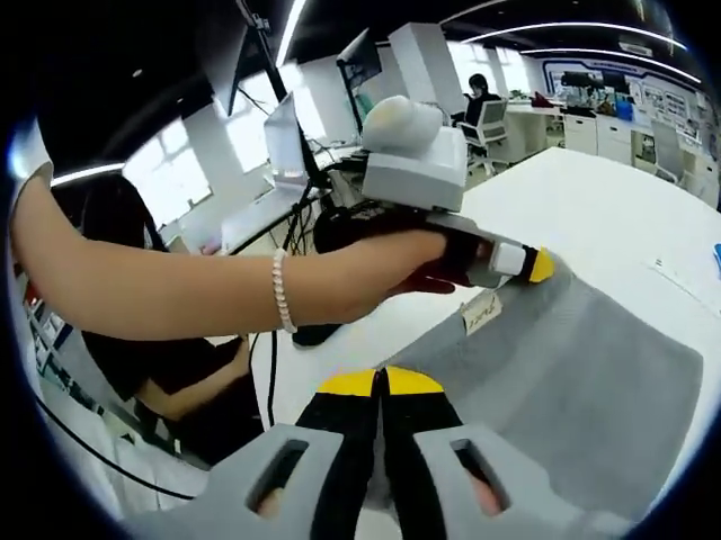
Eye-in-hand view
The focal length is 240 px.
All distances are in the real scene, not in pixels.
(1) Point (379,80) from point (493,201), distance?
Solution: 4.33m
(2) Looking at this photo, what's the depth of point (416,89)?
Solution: 3.26m
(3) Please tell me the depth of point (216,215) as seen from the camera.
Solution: 3.82m
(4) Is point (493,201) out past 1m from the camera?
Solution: No
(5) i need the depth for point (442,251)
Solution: 0.15m
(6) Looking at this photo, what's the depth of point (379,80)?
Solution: 3.41m
